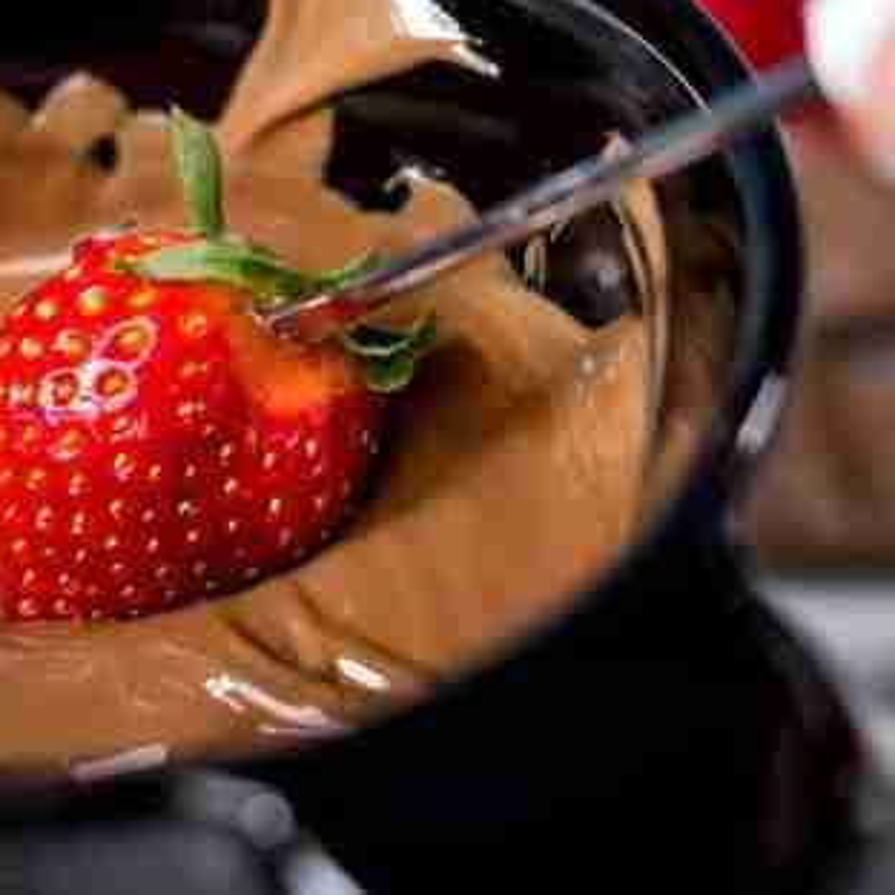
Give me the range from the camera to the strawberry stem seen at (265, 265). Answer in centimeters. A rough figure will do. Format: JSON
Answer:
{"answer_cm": 29}
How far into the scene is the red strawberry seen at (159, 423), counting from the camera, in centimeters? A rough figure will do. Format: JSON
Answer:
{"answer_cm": 29}
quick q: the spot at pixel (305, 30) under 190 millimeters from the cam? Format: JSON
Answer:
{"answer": false}
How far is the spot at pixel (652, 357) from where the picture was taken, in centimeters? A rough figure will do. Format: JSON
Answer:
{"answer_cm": 29}
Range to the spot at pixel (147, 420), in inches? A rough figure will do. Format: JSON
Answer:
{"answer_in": 11}
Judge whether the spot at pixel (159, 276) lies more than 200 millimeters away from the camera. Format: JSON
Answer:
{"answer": true}
